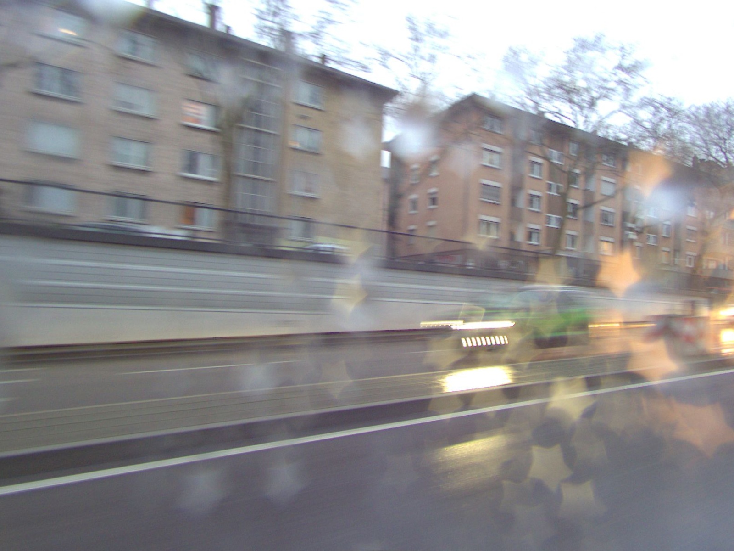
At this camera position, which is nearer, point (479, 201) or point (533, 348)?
point (533, 348)

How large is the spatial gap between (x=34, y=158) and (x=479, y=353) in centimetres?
2347

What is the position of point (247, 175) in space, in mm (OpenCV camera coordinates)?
(-7233, -5777, 27572)

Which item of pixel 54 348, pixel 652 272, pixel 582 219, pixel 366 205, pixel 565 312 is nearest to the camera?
pixel 652 272

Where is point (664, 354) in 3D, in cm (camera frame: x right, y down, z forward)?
(598, 152, 885)

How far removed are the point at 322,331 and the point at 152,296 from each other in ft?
16.2

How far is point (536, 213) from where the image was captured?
38397mm

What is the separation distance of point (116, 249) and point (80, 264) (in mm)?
874

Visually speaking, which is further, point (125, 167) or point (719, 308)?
point (125, 167)

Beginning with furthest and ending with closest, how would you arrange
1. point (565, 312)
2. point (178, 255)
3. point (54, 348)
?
point (178, 255)
point (54, 348)
point (565, 312)

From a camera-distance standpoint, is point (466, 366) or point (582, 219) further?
point (582, 219)

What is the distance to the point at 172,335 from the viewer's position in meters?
12.4

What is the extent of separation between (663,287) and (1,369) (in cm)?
1447

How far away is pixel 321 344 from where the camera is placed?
1430cm

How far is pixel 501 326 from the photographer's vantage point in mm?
9500

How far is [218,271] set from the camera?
12896 millimetres

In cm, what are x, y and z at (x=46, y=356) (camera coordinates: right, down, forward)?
(-747, 180, 1077)

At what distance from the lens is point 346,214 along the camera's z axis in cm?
3005

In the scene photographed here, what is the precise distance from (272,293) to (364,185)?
1846 centimetres

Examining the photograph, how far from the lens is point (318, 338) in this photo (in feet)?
45.4

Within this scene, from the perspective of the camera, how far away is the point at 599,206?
141 ft

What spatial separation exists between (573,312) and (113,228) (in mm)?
11353

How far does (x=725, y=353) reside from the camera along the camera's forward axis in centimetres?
819
